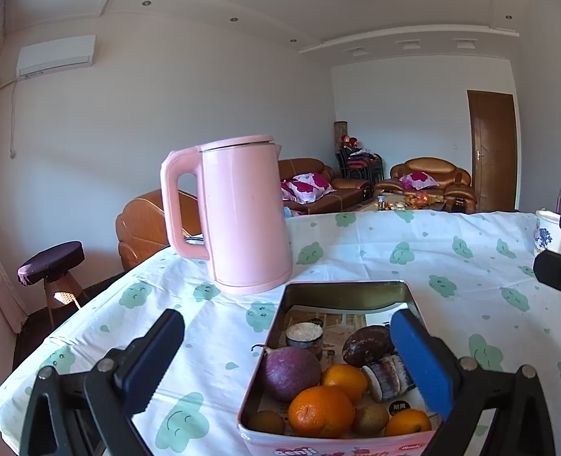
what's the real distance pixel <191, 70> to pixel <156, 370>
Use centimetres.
roughly 301.9 cm

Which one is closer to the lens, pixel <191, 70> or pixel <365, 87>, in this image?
pixel <191, 70>

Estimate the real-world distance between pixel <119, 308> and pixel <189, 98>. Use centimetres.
roughly 266.3 cm

